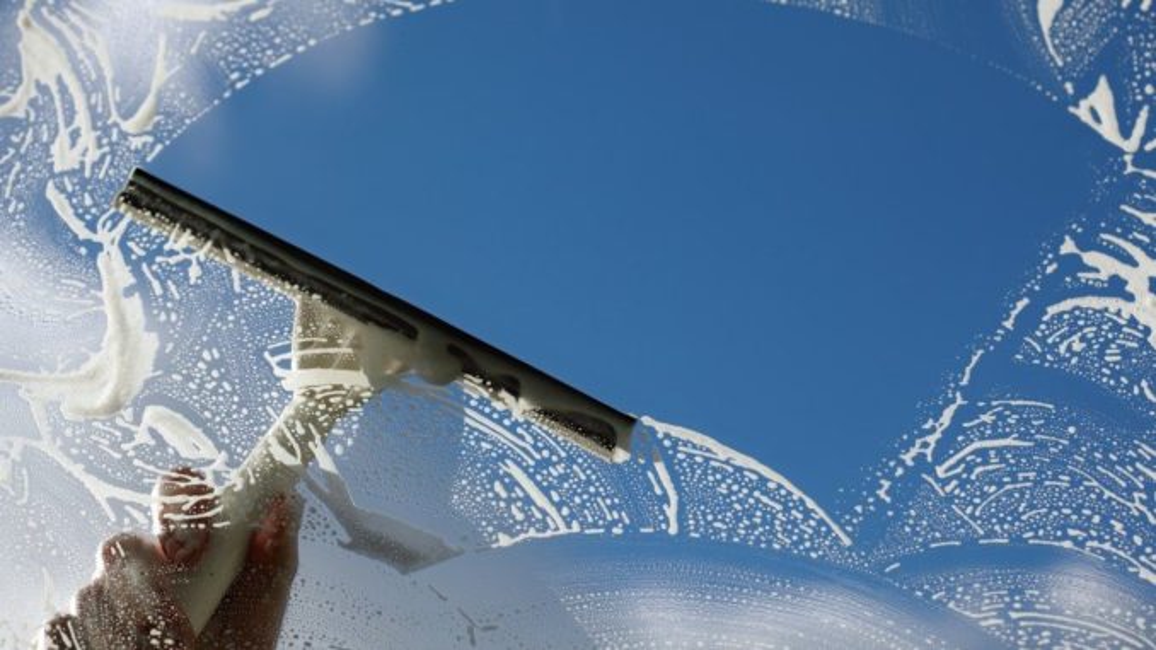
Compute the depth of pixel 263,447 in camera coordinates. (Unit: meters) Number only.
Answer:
0.742
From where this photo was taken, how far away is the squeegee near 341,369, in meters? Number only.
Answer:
0.725
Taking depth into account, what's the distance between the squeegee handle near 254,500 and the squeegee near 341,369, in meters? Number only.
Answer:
0.078
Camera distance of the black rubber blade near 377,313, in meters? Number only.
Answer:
0.703
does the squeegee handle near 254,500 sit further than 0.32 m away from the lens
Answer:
Yes
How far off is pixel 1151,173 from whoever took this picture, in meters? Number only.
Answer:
0.670
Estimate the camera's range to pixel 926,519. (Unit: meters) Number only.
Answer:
0.734
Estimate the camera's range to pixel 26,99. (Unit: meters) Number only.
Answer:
0.696
